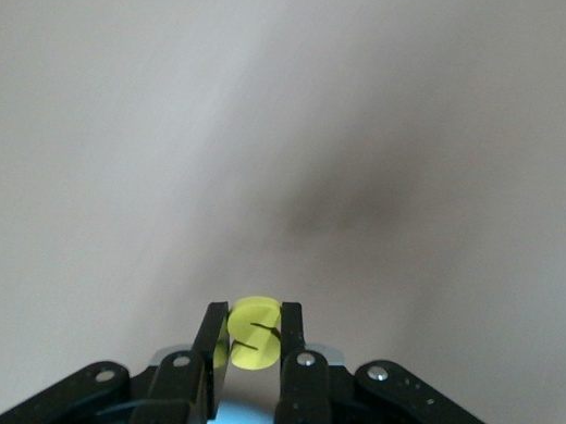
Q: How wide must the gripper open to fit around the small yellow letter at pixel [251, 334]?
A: 1.7 cm
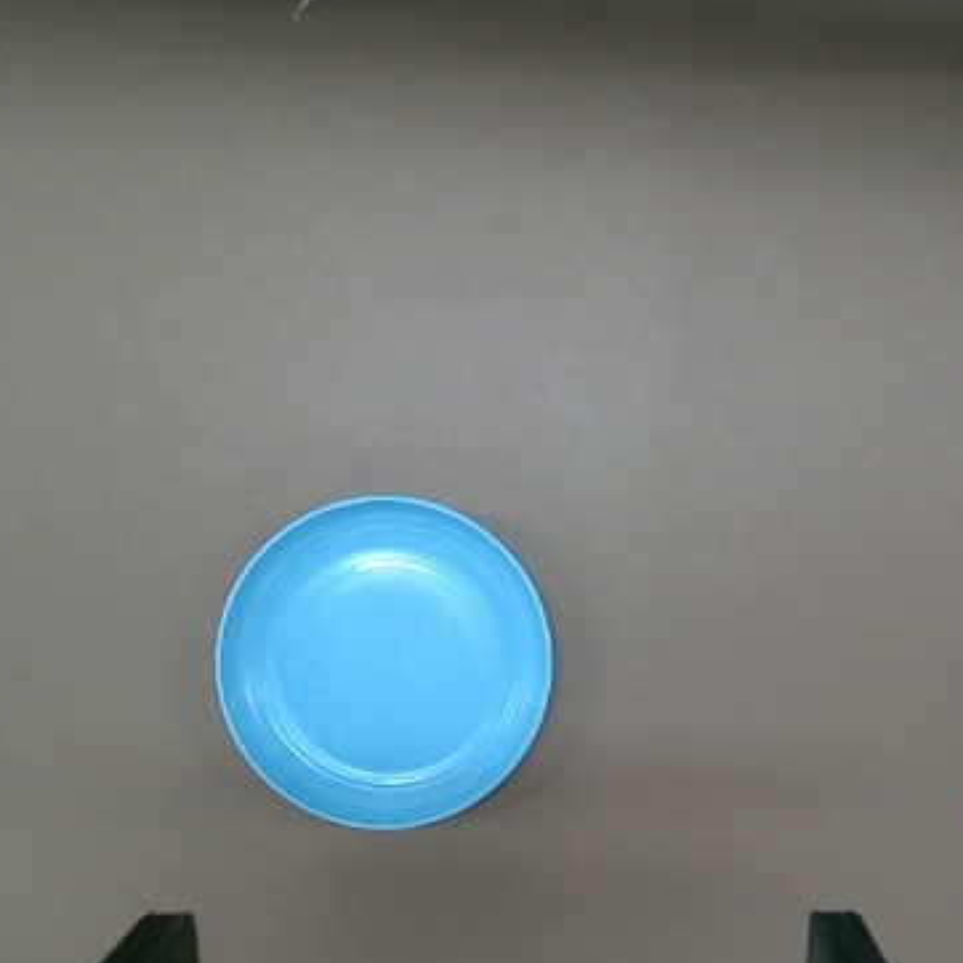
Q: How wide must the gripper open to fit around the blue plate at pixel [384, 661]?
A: 20.0 cm
